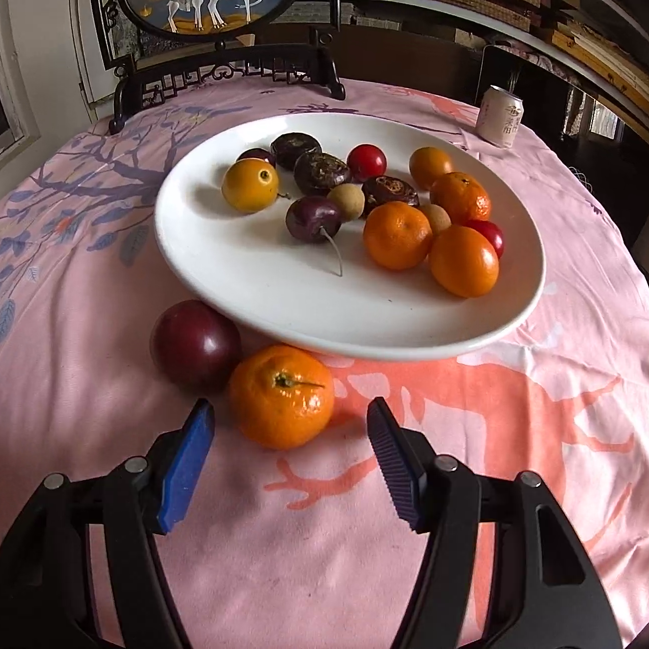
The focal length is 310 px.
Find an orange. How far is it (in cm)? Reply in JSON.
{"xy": [281, 391], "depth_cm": 9.9}
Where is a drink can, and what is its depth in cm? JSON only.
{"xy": [500, 109], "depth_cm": 26.9}
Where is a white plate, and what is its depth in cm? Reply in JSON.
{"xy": [278, 285], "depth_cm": 15.8}
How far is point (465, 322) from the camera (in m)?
0.133
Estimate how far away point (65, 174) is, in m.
0.296
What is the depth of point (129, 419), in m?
0.125
